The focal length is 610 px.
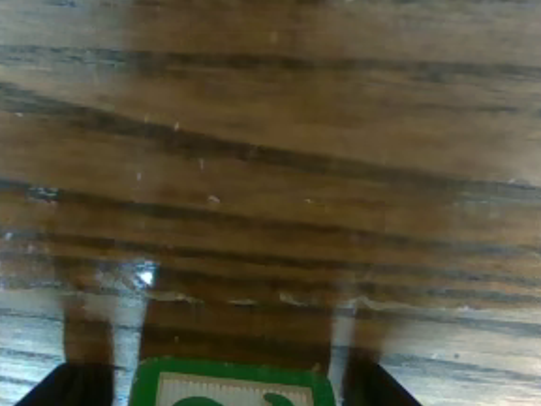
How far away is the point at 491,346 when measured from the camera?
9.7 cm

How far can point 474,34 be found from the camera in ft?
0.24

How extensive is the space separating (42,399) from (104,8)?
50 mm

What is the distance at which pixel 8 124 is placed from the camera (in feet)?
0.24

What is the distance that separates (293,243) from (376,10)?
1.28 inches

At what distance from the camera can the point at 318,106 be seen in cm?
7.6

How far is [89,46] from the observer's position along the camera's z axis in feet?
0.23

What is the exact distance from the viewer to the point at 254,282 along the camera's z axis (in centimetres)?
8.8

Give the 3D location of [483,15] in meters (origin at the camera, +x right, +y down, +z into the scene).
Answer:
(0.024, -0.022, 0.073)

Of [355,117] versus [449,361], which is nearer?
[355,117]

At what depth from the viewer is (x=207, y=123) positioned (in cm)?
7.6

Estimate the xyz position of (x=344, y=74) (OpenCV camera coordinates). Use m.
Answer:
(0.009, -0.016, 0.075)

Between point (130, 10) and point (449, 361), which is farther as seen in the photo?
point (449, 361)

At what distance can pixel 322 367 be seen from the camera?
0.317 feet

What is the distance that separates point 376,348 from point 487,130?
0.04 metres

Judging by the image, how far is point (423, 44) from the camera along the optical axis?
0.07 m

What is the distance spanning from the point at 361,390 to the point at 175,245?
3.5 centimetres

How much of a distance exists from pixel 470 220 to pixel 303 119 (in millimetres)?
28

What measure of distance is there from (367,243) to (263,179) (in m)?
0.02

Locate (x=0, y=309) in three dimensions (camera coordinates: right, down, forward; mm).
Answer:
(-40, 16, 88)

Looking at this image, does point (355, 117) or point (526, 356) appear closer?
point (355, 117)
